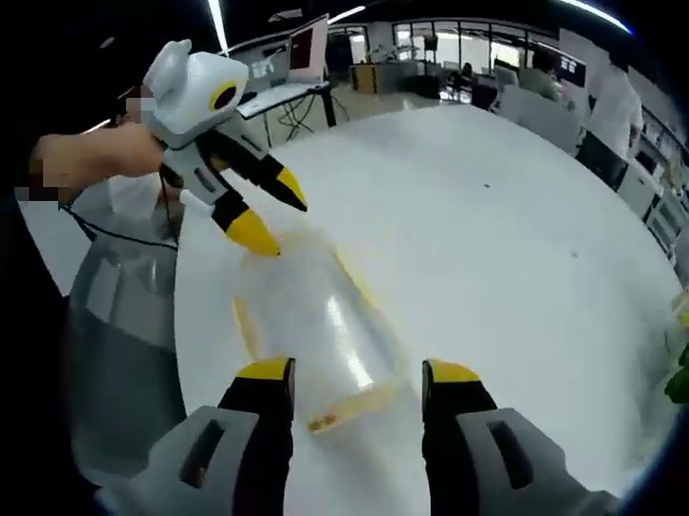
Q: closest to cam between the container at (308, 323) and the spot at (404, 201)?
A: container at (308, 323)
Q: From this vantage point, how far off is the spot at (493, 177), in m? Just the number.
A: 0.391
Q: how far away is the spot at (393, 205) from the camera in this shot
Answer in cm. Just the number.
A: 35.8
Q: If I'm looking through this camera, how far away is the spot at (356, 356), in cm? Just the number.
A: 22.2
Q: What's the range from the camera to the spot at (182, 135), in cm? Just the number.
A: 11.5
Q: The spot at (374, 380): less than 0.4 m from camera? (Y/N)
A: Y
